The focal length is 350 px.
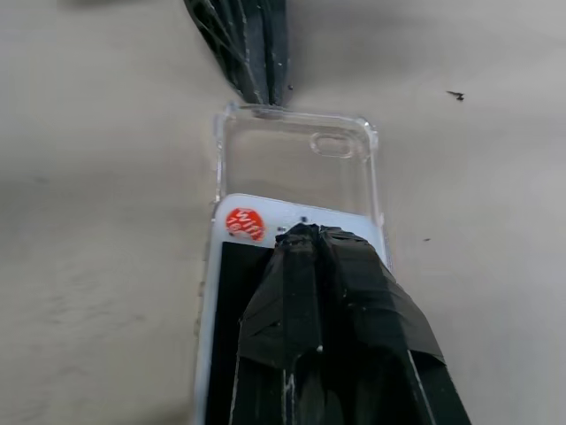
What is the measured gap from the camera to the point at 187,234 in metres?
0.11

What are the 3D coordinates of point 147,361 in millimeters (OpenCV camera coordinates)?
(-36, 41, 95)

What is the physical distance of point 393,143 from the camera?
0.443ft

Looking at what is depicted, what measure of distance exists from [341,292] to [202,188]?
6.6 centimetres

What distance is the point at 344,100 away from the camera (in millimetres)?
137

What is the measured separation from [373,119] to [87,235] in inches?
4.29

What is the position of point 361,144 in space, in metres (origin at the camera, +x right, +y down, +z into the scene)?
(0.031, -0.025, 0.132)

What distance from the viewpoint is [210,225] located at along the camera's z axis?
0.11 metres

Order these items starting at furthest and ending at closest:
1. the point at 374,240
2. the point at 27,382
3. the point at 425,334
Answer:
the point at 374,240 > the point at 27,382 > the point at 425,334

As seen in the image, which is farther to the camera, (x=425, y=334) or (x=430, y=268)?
(x=430, y=268)

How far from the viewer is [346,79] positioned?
0.14 m

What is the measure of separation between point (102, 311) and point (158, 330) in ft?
0.05

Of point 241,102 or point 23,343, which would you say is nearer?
point 23,343

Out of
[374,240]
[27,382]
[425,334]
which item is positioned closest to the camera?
[425,334]

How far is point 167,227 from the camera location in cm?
10.8

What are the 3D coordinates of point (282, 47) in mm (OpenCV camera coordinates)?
(2, -62, 132)

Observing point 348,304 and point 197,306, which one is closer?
point 348,304

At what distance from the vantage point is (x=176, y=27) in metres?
0.13

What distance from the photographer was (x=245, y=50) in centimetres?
11.9

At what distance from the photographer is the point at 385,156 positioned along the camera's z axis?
0.434ft

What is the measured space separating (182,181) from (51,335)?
0.06 metres

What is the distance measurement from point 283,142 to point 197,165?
32 mm

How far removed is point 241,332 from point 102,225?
6.5 cm
